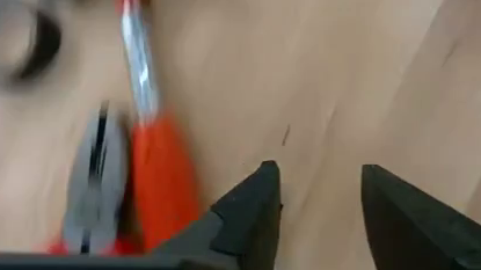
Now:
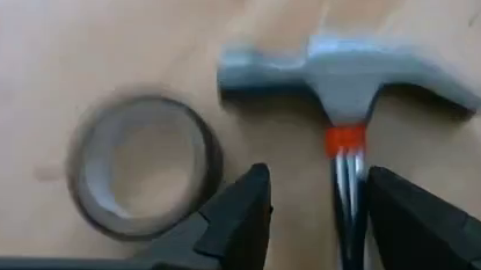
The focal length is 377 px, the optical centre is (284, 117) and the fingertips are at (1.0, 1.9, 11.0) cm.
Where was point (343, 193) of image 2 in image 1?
[127, 42]
